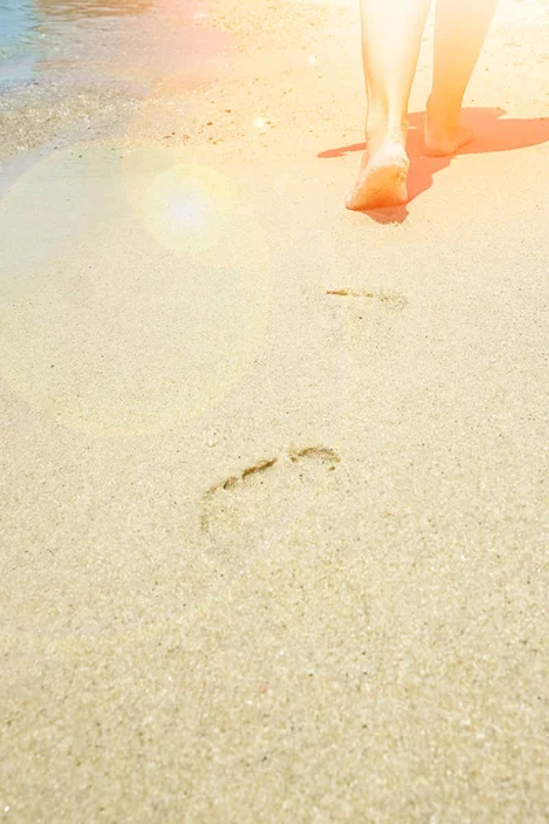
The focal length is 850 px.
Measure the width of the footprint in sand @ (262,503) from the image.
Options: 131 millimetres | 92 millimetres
92 millimetres
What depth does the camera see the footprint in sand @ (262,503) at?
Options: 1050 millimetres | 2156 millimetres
1050 millimetres
